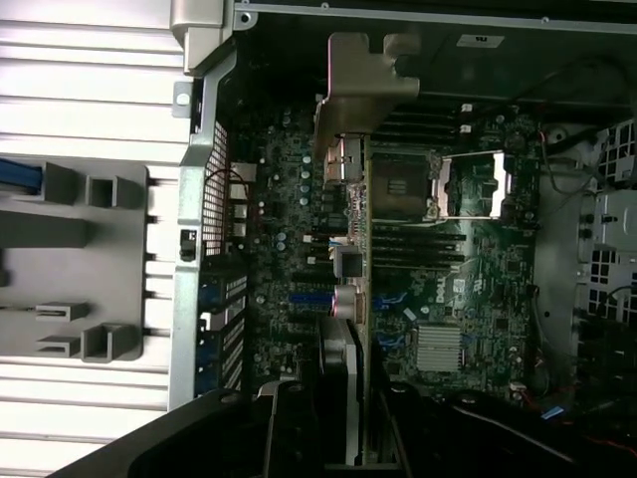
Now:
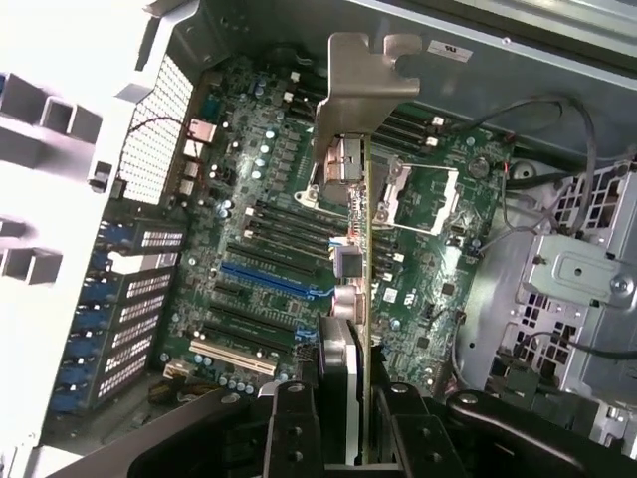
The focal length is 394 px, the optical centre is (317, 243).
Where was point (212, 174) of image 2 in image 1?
[261, 211]
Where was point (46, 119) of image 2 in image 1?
[90, 198]
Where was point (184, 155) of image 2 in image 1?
[231, 200]
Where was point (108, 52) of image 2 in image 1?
[128, 117]
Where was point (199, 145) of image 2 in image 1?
[244, 187]
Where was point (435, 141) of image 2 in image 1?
[469, 128]
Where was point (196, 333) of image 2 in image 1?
[282, 368]
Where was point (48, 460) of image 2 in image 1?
out of view
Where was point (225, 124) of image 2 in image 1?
[262, 160]
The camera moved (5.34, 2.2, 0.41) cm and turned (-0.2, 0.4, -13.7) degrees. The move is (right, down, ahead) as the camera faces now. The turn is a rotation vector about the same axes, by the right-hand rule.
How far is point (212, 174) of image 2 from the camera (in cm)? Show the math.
In image 1: (261, 211)
Lens distortion: small
Corrected for the turn = (261, 211) rotated by (0.2, -0.4, 13.7) degrees = (268, 197)
Shift in x = 268 - 212 = 56 px
Pixels from centre = 268 - 317 = -49 px
Depth = (focal length * move right - pixels from centre * move ahead) / shift = (394 * 5.34 - (-49) * 0.41) / 56 = (2103.96 - (-20.09)) / 56 = 2124.05 / 56 = 37.9 cm
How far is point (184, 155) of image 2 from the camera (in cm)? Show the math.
In image 1: (231, 200)
Lens distortion: small
Corrected for the turn = (231, 200) rotated by (0.2, -0.4, 13.7) degrees = (241, 179)
Shift in x = 241 - 184 = 57 px
Pixels from centre = 241 - 317 = -76 px
Depth = (focal length * move right - pixels from centre * move ahead) / shift = (394 * 5.34 - (-76) * 0.41) / 57 = (2103.96 - (-31.16)) / 57 = 2135.12 / 57 = 37.5 cm
